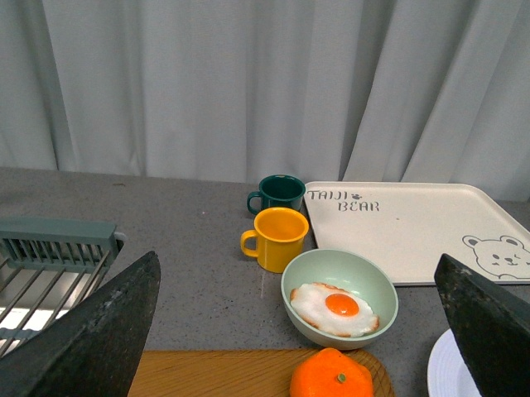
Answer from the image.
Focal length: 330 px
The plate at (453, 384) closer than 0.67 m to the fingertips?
yep
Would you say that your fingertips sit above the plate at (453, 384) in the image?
yep
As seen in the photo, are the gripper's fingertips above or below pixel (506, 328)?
above
